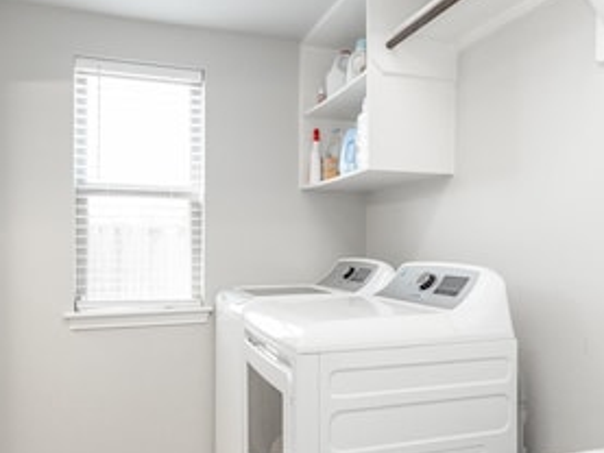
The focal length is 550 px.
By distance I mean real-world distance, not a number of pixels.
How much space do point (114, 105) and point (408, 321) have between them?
6.38 ft

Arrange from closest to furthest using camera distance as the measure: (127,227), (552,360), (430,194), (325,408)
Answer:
(325,408)
(552,360)
(430,194)
(127,227)

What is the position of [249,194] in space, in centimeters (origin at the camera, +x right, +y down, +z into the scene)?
(-26, -16, 291)

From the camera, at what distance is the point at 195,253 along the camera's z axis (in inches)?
114

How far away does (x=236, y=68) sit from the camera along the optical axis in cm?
291

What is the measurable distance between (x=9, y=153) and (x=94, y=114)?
42 centimetres

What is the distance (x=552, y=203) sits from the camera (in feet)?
5.52

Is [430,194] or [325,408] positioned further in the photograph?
[430,194]

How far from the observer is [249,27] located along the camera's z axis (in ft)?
9.26

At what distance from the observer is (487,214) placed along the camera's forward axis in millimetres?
1980

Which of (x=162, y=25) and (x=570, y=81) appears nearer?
(x=570, y=81)

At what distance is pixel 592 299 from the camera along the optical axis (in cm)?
154

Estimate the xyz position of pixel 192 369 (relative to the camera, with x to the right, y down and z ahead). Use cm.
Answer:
(-54, 72, 280)

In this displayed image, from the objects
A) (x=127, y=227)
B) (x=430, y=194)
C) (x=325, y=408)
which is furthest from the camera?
(x=127, y=227)

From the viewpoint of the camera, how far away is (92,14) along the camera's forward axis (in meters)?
2.73

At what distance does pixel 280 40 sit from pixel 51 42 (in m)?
1.10

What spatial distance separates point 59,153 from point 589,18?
7.40 feet

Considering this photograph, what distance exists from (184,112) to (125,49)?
1.29 ft

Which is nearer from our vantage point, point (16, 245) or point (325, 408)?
point (325, 408)

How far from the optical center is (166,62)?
9.26 ft

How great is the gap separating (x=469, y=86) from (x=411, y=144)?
12.3 inches

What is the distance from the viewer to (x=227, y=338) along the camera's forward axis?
7.54ft

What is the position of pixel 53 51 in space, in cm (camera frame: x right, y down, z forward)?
(-114, -81, 267)
